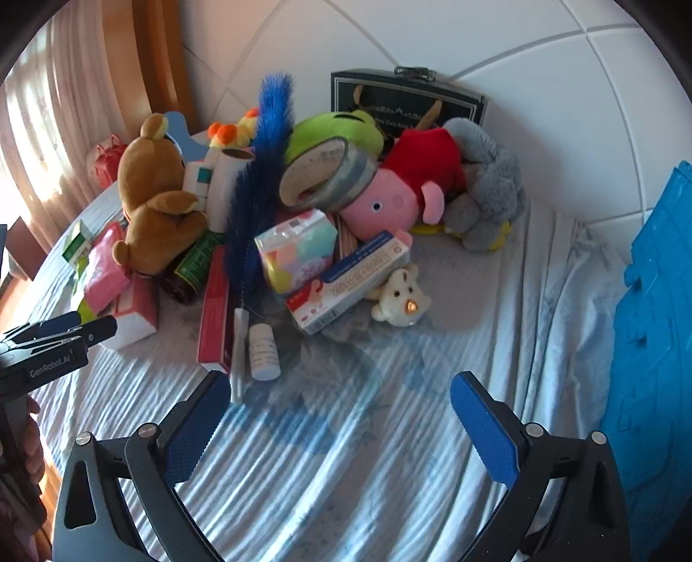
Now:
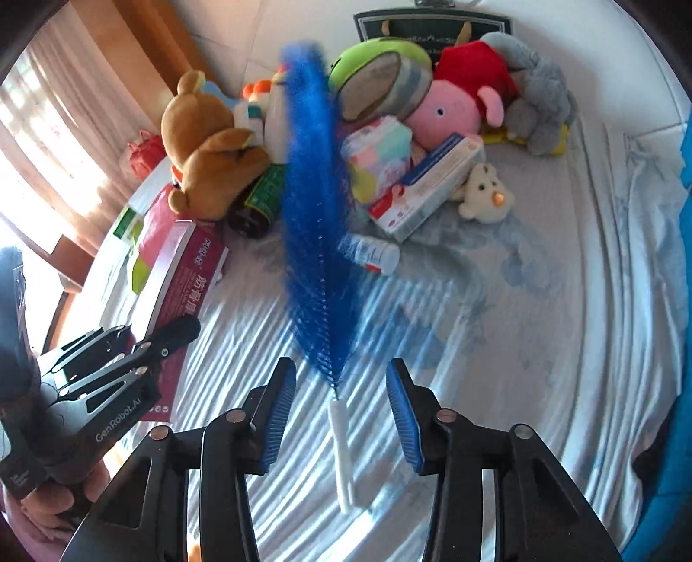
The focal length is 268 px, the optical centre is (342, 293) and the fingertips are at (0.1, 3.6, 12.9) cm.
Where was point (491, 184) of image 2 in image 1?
[408, 290]
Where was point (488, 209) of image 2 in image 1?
[399, 315]
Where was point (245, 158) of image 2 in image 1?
[185, 224]
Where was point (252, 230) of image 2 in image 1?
[180, 297]
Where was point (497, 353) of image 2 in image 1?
[383, 449]
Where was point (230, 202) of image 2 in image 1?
[165, 264]
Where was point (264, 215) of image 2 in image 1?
[190, 285]
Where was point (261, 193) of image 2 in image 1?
[190, 264]
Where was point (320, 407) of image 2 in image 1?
[226, 471]
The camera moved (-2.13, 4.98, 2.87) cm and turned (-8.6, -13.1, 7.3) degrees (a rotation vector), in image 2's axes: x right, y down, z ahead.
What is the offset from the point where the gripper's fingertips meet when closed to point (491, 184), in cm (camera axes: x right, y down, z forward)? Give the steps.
In image 1: (408, 290)
Lens distortion: too large to triangulate
Depth ≈ 19.6 cm
Right of the camera ≈ 13.2 cm
Down from the camera ≈ -9.7 cm
Offset = (right, down, depth) - fingertips = (13.2, -9.7, 19.6) - (0.1, 3.6, 12.9) = (13.1, -13.3, 6.7) cm
Between the fingers? no
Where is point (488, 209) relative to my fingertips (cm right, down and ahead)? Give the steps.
In image 1: (399, 315)
Lens distortion: too large to triangulate
Depth ≈ 20.2 cm
Right of the camera ≈ 12.9 cm
Down from the camera ≈ -7.4 cm
Offset = (right, down, depth) - fingertips = (12.9, -7.4, 20.2) - (0.1, 3.6, 12.9) = (12.8, -11.0, 7.3) cm
Between the fingers? no
